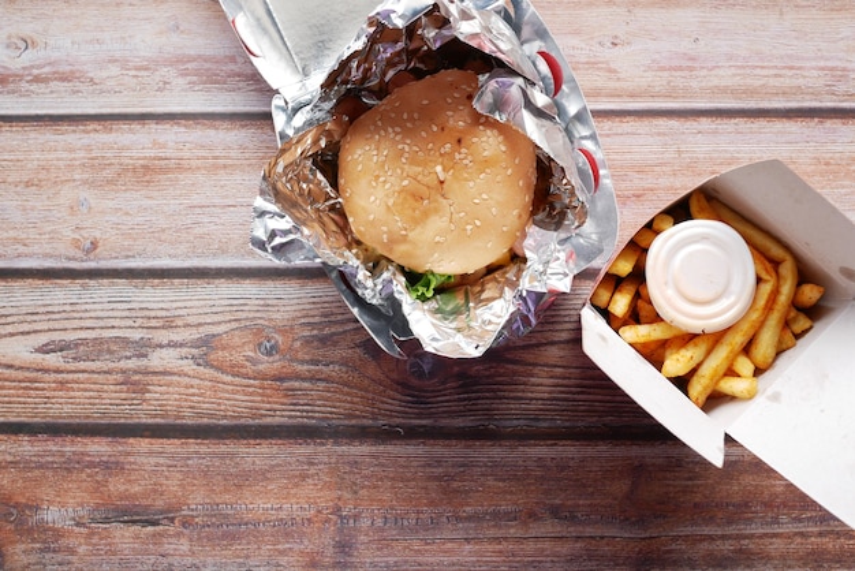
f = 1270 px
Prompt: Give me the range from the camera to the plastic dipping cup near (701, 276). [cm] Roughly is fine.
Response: 68

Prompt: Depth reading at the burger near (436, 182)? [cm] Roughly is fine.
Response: 66

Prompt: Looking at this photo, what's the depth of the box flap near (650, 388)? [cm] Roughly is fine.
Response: 65

